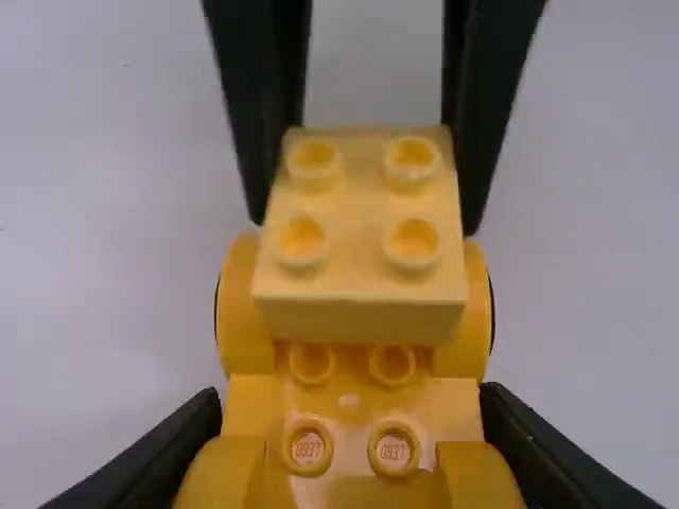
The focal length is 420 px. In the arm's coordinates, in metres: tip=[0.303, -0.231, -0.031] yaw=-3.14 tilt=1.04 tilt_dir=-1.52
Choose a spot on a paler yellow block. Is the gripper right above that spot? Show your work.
Paler yellow block: pixel (360, 227)
Spot straight below the gripper: (350, 408)
Error right in the picture ≈ 0.005 m
Error up in the picture ≈ 0.019 m
Picture right, in the arm's axes = (cos(yaw), sin(yaw)) = (cos(-3.14), sin(-3.14)) = (-1.000, -0.002)
Picture up, in the arm's axes = (-sin(yaw), cos(yaw)) = (0.002, -1.000)
Move = error right × picture right + error up × picture up = 0.005 × (-1.000, -0.002) + 0.019 × (0.002, -1.000) = (-0.005, -0.019) m
Goal = tip + move = (0.303, -0.231) + (-0.005, -0.019) = (0.298, -0.250) m
Distance to move = √((-0.005)² + (-0.019)²) = 0.01965 m
Lined up (within 0.02 m)? 0.01965 < 0.02, so yes
